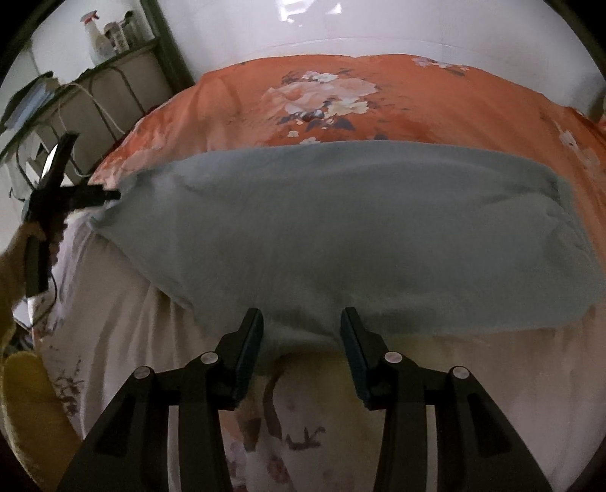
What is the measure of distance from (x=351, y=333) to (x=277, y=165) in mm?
179

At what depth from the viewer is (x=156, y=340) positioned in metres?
0.140

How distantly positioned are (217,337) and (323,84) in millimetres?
454

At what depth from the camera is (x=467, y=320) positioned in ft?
0.353

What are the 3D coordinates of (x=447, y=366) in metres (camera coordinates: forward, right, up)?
(0.104, 0.082, -0.064)

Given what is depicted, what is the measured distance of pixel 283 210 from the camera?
18.1cm

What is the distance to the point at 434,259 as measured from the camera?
0.128 m

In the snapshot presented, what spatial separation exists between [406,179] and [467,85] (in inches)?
14.48

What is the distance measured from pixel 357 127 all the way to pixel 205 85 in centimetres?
52.6

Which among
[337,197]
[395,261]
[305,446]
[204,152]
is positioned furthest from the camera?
[204,152]

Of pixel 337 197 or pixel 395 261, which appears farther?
pixel 337 197

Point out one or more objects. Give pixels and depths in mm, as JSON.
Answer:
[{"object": "grey pants", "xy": [341, 226], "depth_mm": 159}]

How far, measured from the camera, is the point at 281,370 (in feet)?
0.411

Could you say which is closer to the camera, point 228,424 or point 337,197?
point 228,424

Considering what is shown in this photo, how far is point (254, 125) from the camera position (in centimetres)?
33.2

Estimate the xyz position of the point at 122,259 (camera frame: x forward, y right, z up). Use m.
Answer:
(0.206, -0.203, -0.006)

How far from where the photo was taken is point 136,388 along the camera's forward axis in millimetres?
55

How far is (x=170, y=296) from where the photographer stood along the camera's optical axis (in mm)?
155
